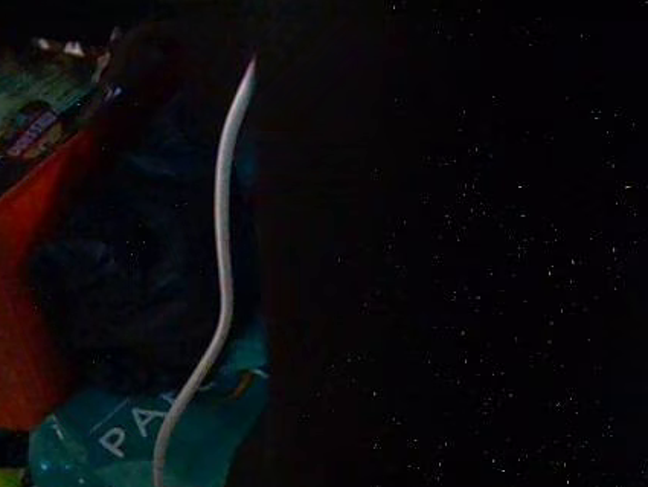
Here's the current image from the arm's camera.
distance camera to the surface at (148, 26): 52 centimeters.
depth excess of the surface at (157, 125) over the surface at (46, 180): 7 centimeters.
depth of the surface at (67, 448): 44 centimeters.
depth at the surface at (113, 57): 49 centimeters.
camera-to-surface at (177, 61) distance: 53 centimeters.
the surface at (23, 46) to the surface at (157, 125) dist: 16 centimeters.
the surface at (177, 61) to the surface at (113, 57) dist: 5 centimeters.
